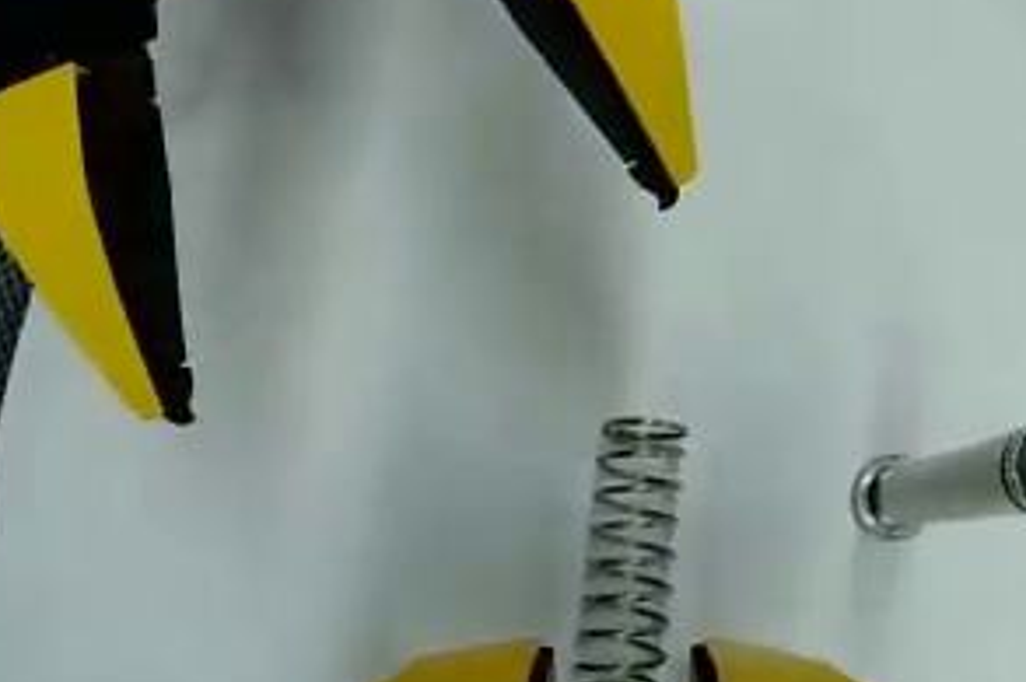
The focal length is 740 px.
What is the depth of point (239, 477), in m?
0.135
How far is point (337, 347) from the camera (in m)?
0.143
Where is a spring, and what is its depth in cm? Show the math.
Location: (642, 452)
Edges: (587, 558), (671, 565)
Size in the image = sqrt((671 - 587)^2 + (565 - 558)^2) = 84 px
Physical size: about 1.5 cm
Distance = focal length * physical size / size in the image = 740 * 1.5 / 84 = 13.2 cm
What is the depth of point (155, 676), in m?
0.123
